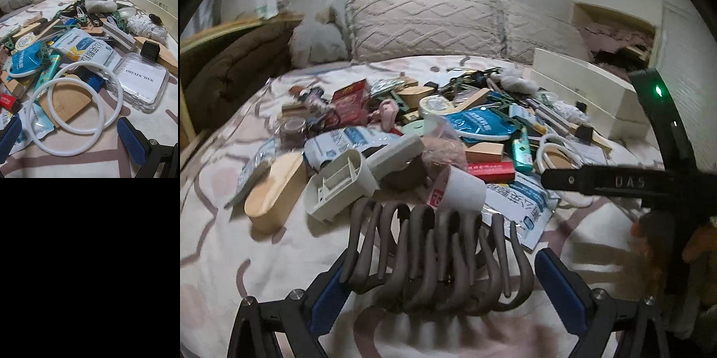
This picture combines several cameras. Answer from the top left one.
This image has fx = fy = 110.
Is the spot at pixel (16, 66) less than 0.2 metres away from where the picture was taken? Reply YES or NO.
YES.
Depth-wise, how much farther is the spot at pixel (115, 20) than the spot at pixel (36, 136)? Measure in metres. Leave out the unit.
0.092
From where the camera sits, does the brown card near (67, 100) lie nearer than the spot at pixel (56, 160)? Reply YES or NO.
NO.
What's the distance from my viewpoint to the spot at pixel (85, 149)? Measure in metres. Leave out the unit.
0.098
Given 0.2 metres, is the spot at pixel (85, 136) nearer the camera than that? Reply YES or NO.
YES.
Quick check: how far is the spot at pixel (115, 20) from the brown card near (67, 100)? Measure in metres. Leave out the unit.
0.190
